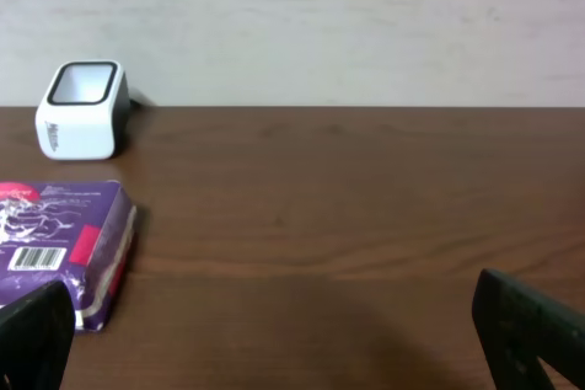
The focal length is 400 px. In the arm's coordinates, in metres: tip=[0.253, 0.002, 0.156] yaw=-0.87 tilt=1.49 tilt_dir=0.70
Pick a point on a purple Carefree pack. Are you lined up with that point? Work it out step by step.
Purple Carefree pack: pixel (31, 234)
Going straight down, the gripper lands: below the image
Error right in the image ≈ -0.162 m
Error up in the image ≈ 0.150 m
Image right, in the arm's axes = (cos(yaw), sin(yaw)) = (cos(-0.87), sin(-0.87)) = (0.645, -0.764)
Image up, in the arm's axes = (-sin(yaw), cos(yaw)) = (0.764, 0.645)
Move = error right × image right + error up × image up = -0.162 × (0.645, -0.764) + 0.150 × (0.764, 0.645) = (0.010, 0.221) m
Goal = tip + move = (0.253, 0.002) + (0.010, 0.221) = (0.263, 0.223) m
Length of the move = √(0.010² + 0.221²) = 0.221 m
Lined up (within 0.02 m)? 0.221 ≥ 0.02, so no
